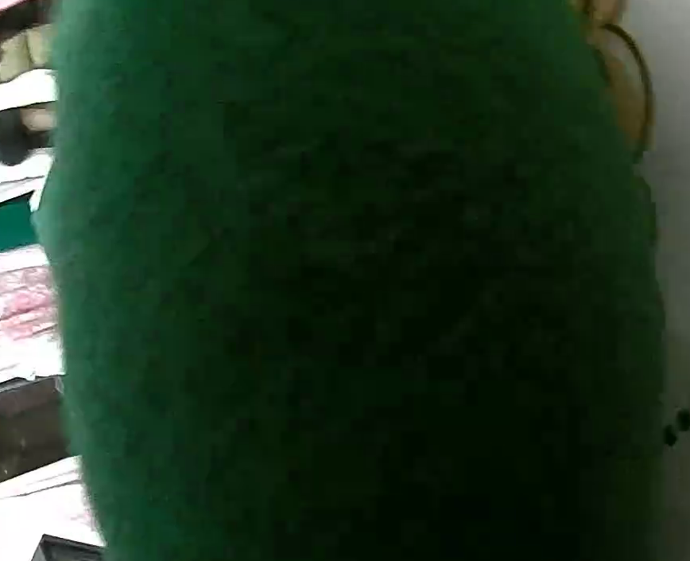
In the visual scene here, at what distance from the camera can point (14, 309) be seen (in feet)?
6.892

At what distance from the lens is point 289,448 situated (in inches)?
1.72

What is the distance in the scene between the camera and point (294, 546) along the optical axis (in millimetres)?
43

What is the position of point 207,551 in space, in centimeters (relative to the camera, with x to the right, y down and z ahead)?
(-1.5, 2.7, 4.4)

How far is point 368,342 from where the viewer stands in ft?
0.146

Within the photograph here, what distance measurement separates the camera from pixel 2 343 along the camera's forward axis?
208.3 cm

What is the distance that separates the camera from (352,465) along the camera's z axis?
4.3cm

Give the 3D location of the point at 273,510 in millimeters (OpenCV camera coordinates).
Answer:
(-7, 21, 43)

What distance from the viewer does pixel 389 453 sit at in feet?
0.143

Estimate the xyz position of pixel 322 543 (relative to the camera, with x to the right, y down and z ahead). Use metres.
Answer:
(-0.002, 0.025, 0.042)

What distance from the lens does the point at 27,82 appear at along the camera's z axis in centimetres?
145.9

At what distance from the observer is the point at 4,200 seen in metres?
1.620
